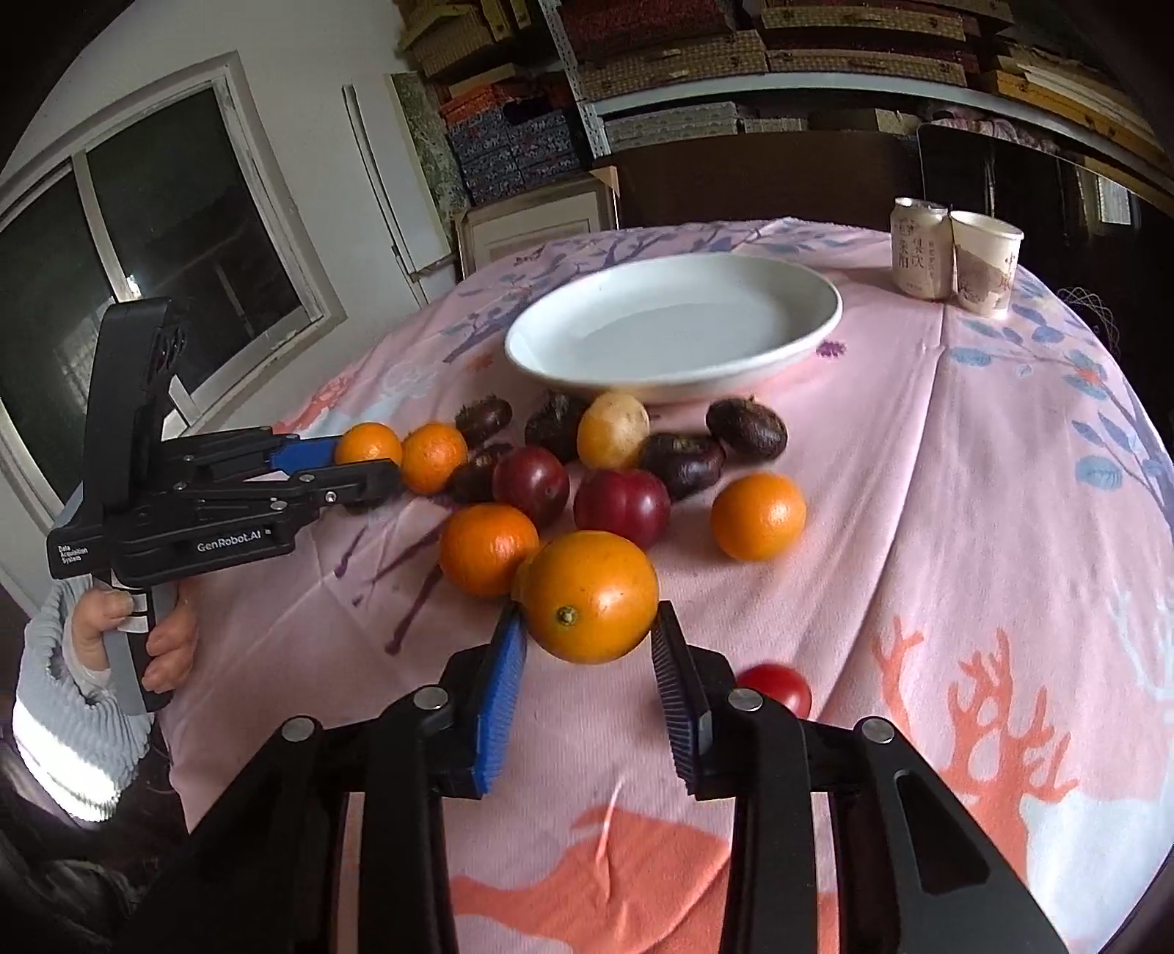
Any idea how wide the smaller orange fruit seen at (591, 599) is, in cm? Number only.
3.4
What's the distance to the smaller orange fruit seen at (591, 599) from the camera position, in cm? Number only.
10.1
